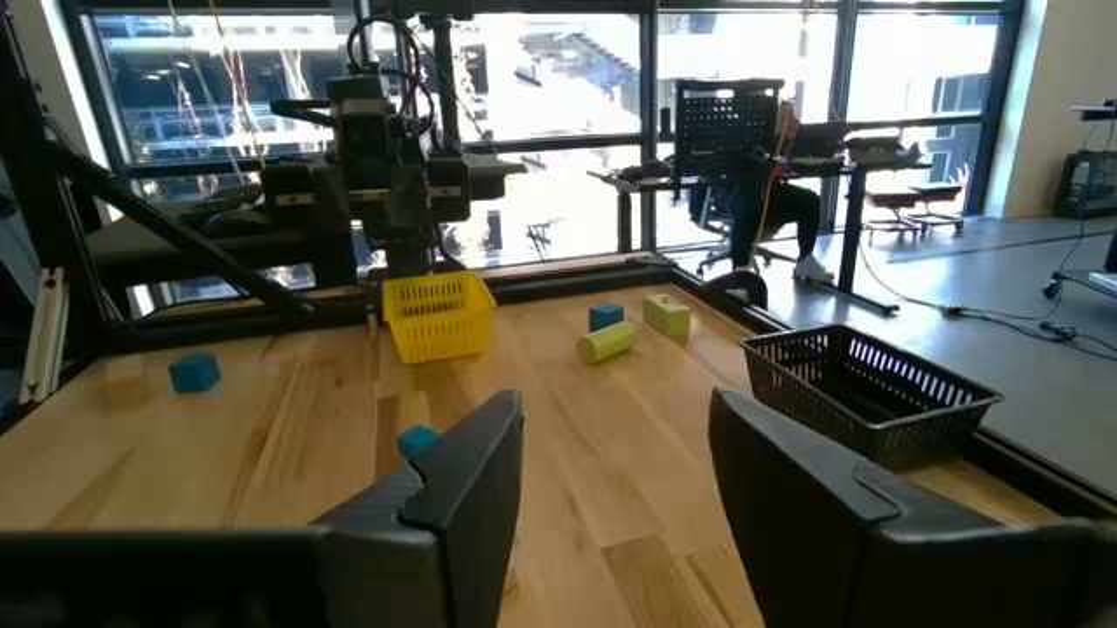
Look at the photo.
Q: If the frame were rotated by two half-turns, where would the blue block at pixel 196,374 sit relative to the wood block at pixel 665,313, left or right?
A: left
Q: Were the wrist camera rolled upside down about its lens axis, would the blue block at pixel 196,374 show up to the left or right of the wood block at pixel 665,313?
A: right
